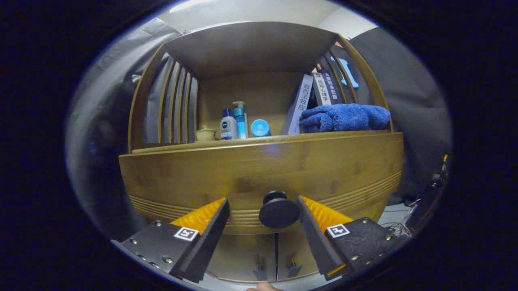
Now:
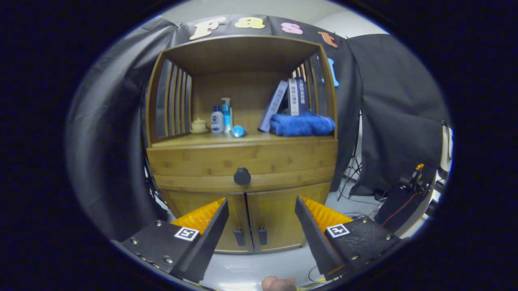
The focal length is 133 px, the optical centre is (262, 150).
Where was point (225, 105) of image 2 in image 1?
[238, 109]
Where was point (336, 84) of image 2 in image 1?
[355, 85]
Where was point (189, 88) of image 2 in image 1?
[194, 92]
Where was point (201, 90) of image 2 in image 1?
[208, 95]
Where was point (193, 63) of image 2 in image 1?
[198, 59]
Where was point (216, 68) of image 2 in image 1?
[224, 68]
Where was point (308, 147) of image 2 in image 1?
[374, 145]
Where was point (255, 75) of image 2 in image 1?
[270, 76]
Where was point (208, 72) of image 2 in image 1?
[216, 75]
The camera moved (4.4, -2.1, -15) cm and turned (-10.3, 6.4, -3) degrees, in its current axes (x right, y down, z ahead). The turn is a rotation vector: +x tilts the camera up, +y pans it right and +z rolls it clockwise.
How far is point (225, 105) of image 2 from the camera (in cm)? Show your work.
In image 1: (238, 109)
Lens distortion: too large to triangulate
Estimated depth ≈ 55.0 cm
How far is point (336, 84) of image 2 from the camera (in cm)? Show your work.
In image 1: (355, 85)
Lens distortion: too large to triangulate
Estimated depth ≈ 71.4 cm
